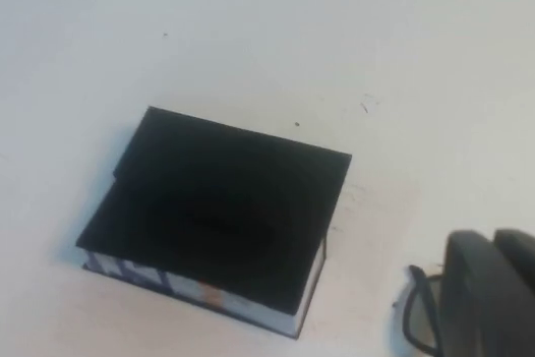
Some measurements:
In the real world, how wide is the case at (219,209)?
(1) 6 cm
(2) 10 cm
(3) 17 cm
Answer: (3) 17 cm
